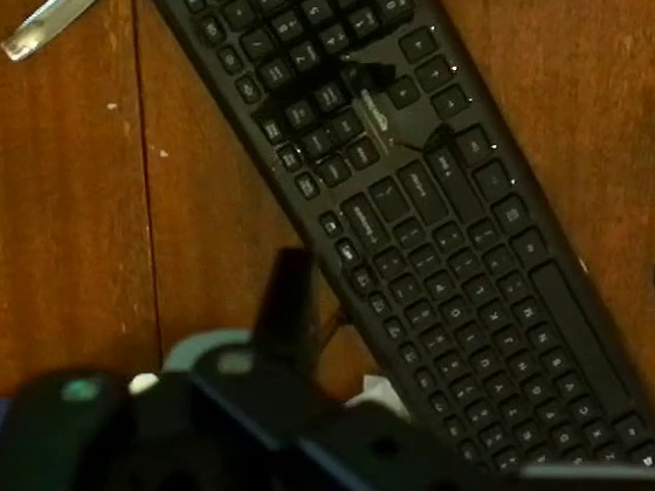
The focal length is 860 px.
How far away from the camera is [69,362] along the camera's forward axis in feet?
1.796

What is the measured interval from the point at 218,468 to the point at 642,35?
445 millimetres

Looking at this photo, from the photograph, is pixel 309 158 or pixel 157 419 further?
pixel 309 158

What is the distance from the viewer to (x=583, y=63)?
0.490 metres

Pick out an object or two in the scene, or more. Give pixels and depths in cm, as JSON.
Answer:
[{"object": "keyboard", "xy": [419, 194], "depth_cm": 49.2}]

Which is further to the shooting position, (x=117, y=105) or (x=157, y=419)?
(x=117, y=105)

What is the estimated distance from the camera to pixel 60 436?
102 millimetres

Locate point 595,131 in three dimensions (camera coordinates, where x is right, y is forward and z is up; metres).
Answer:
(0.161, 0.502, 0.068)

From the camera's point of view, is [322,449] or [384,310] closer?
[322,449]

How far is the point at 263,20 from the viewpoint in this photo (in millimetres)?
467

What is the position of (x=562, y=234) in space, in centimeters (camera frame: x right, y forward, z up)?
(14.1, 50.9, 0.7)

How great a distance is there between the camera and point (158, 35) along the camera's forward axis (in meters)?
0.489

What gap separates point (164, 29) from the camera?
1.602ft

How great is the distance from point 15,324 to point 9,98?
0.453 feet

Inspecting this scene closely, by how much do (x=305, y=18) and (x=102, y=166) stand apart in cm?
15.0

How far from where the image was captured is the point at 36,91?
0.499 meters

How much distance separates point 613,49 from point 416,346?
211 mm

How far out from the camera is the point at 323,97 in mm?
476
